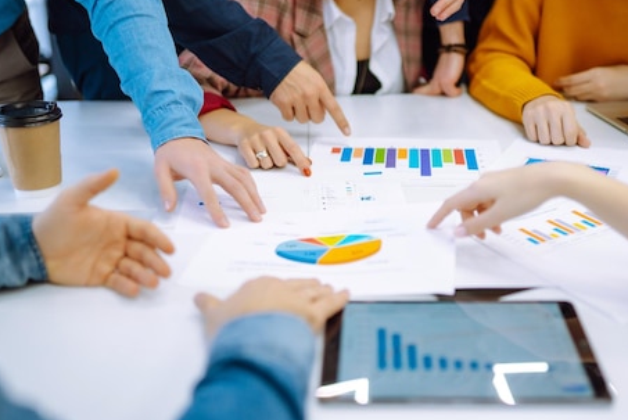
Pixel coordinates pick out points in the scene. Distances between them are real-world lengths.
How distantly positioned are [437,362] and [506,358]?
2.7 inches

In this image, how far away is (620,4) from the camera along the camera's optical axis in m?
1.51

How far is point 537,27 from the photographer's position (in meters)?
1.59

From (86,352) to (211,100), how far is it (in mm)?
744

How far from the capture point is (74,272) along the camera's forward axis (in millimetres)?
811

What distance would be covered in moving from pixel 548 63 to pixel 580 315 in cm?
100

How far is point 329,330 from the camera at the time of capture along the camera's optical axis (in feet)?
2.35

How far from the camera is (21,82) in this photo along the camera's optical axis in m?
1.53

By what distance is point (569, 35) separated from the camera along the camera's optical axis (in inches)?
61.6

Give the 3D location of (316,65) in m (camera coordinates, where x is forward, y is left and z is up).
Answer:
(1.60, -0.01, 0.33)

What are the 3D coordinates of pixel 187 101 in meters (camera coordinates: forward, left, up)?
(1.10, 0.19, 0.17)

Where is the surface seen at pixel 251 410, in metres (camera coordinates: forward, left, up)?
(0.52, 0.05, -0.15)

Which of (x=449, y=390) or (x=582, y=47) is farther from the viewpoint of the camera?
(x=582, y=47)

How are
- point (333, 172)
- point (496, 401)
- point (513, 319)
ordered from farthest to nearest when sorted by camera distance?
point (333, 172) → point (513, 319) → point (496, 401)

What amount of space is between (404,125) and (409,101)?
0.17 m

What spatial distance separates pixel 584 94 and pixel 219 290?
40.7 inches

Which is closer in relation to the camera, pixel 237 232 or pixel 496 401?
pixel 496 401

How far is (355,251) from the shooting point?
86cm

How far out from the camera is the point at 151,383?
66 cm

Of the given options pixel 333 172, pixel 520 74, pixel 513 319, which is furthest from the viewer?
pixel 520 74

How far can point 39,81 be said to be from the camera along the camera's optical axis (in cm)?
157

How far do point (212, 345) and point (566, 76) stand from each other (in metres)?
1.22

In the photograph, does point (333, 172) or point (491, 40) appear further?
point (491, 40)
